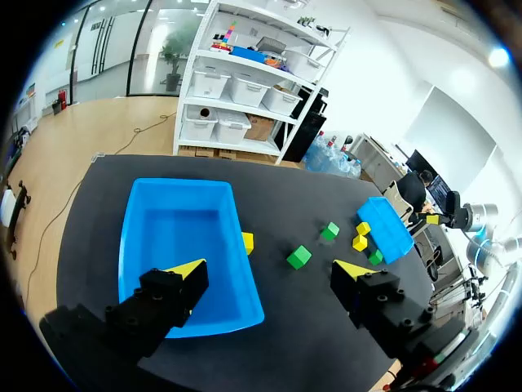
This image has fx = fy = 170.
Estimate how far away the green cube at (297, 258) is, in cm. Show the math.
Real size ≈ 4.2 cm
Opposite edges: (291, 265), (307, 249)
Apparent size = √((307 - 291)² + (265 - 249)²) = 23 px
Distance from the camera = focal length × real size / apparent size = 170 × 4.2 / 23 = 31.0 cm
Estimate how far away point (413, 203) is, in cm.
121.0
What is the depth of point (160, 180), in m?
0.237
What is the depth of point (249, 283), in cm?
19.6
